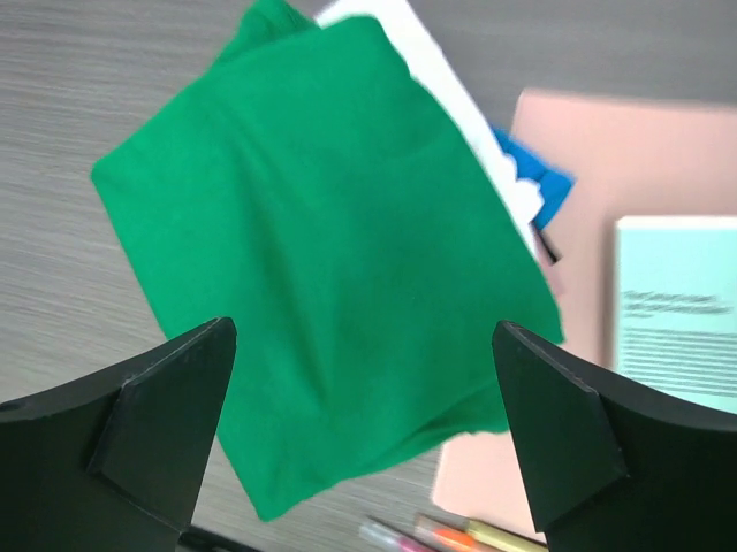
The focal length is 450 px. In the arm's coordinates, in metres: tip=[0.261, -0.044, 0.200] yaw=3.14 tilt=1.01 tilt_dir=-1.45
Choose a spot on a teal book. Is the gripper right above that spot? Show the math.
Teal book: pixel (676, 261)
Spot straight below the gripper: (395, 330)
Offset right in the picture ≈ 0.162 m
Offset up in the picture ≈ 0.041 m
Picture right, in the arm's axes = (cos(yaw), sin(yaw)) = (cos(3.14), sin(3.14)) = (-1.000, 0.002)
Picture up, in the arm's axes = (-sin(yaw), cos(yaw)) = (-0.002, -1.000)
Move = offset right × picture right + offset up × picture up = 0.162 × (-1.000, 0.002) + 0.041 × (-0.002, -1.000) = (-0.162, -0.041) m
Goal = tip + move = (0.261, -0.044) + (-0.162, -0.041) = (0.099, -0.085) m
Distance to move = √((-0.162)² + (-0.041)²) = 0.167 m
Lined up (within 0.02 m)? 0.167 ≥ 0.02, so no
